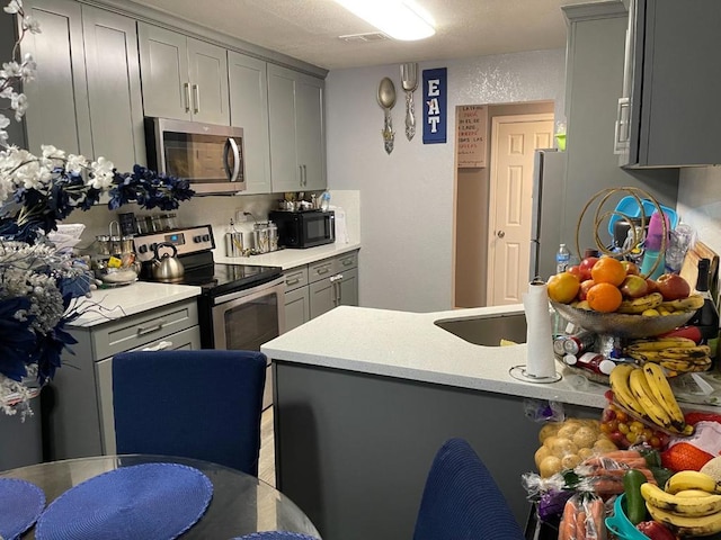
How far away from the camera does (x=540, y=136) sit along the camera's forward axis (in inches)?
211

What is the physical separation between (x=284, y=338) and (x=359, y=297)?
3134 millimetres

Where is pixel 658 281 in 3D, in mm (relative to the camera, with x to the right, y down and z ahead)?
(777, 31, 1475)

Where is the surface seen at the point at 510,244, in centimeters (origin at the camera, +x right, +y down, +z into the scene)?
(151, -25, 567)

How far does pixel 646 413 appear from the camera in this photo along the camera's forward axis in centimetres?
121

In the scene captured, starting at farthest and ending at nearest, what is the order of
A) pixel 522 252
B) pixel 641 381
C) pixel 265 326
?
pixel 522 252 → pixel 265 326 → pixel 641 381

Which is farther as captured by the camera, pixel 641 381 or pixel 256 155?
pixel 256 155

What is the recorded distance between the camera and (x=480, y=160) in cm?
555

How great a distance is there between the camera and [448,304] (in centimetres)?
470

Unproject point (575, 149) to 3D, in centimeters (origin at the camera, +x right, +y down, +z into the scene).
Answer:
(112, -63, 294)

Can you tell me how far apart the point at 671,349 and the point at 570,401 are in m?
0.27

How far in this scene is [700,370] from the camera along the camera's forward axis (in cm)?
135

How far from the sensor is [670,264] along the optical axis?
2.21 metres

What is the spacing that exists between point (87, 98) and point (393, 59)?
2422mm

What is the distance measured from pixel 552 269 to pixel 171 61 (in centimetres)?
248

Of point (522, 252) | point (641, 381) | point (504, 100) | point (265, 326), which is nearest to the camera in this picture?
point (641, 381)

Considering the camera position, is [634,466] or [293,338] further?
[293,338]

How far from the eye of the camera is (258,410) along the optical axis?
169 centimetres

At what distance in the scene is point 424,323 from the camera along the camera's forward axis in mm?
2080

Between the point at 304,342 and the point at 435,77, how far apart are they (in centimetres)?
322

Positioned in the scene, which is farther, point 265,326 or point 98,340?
point 265,326

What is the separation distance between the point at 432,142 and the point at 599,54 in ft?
6.01

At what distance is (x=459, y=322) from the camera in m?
2.24
